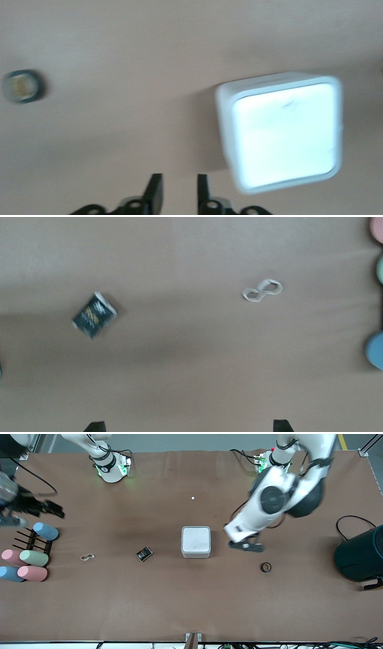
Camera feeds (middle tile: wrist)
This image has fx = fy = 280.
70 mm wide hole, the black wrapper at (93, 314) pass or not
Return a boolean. true
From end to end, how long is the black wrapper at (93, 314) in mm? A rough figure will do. 77 mm
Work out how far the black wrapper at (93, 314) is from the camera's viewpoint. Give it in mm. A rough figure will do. 527 mm
